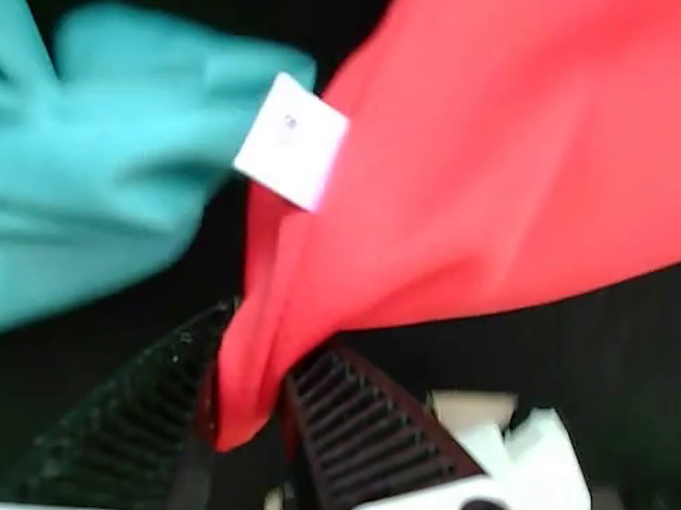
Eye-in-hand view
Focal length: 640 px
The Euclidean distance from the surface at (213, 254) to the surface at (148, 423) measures 13.6 cm.
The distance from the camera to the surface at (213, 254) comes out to 22.9 cm.
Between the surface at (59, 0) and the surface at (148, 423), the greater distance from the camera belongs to the surface at (59, 0).
